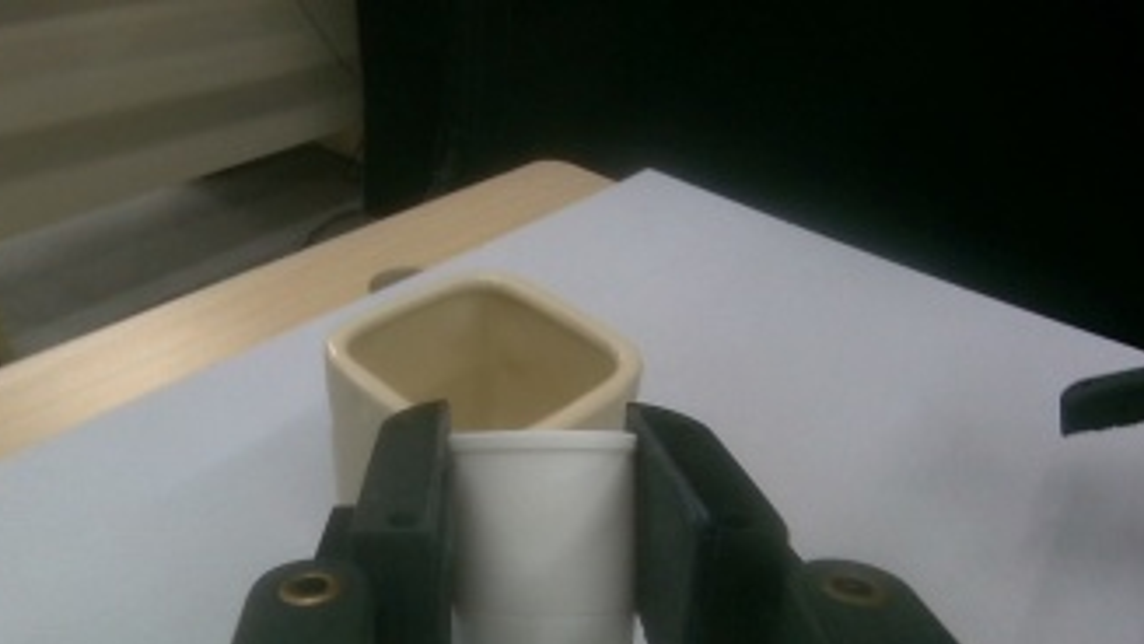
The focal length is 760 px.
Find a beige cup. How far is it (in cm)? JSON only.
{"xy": [477, 341], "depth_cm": 28.6}
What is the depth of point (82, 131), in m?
1.360
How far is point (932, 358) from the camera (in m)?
0.433
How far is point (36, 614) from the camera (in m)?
0.283
